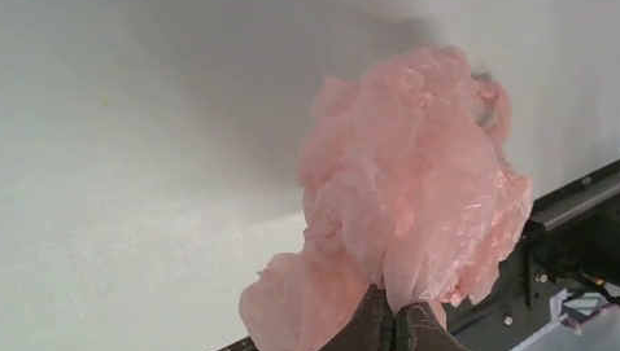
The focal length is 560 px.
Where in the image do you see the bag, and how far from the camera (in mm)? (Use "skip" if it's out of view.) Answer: x=406, y=187, 142 millimeters
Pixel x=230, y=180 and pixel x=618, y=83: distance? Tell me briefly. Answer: 414 millimeters or so.
